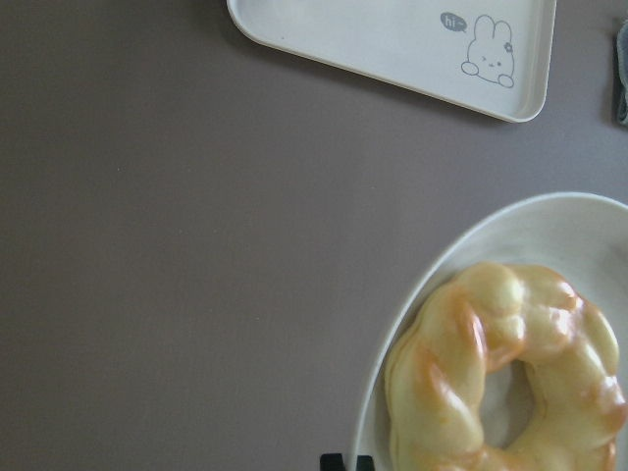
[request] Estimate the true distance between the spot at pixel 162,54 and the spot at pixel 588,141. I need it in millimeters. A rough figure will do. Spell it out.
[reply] four hundred seventeen millimetres
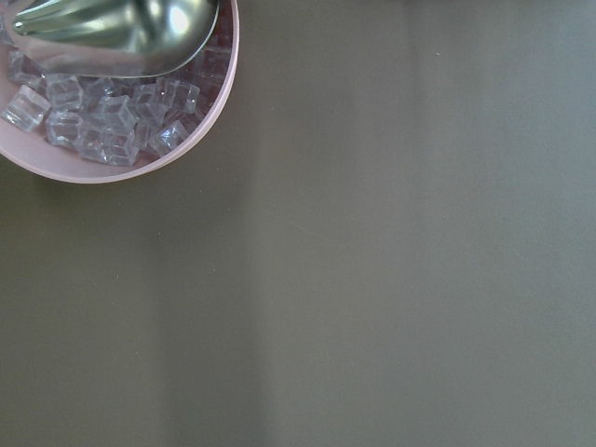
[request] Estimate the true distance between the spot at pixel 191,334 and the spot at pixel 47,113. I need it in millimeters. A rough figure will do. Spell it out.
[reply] two hundred thirteen millimetres
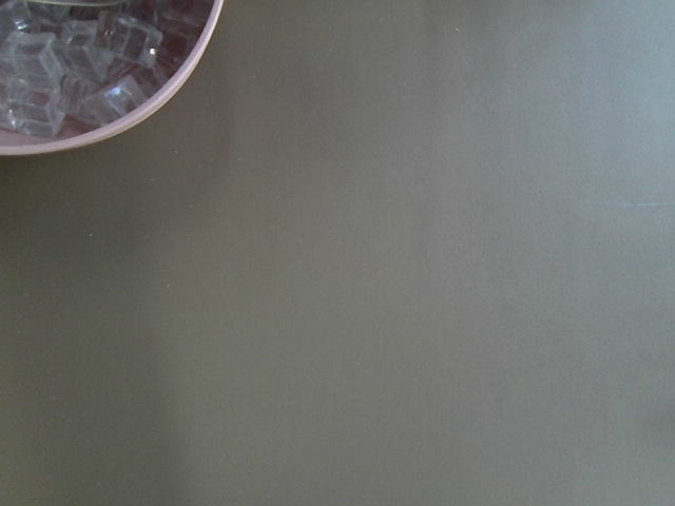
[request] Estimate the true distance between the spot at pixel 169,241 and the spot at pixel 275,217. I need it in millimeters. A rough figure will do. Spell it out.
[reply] seventy-one millimetres
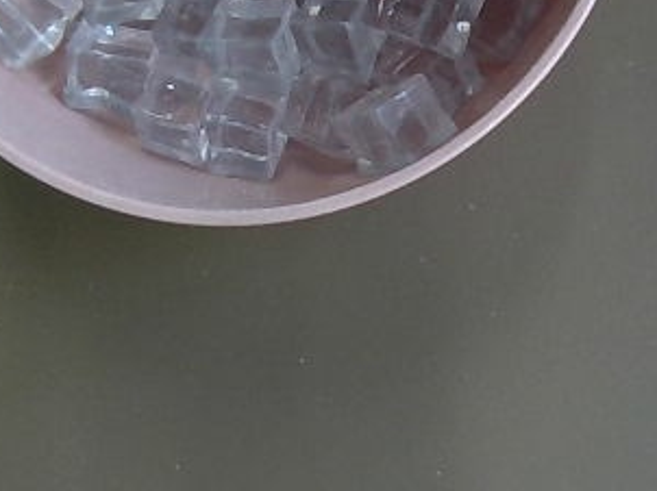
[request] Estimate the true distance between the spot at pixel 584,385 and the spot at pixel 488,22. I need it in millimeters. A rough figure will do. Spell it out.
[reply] one hundred twenty-three millimetres
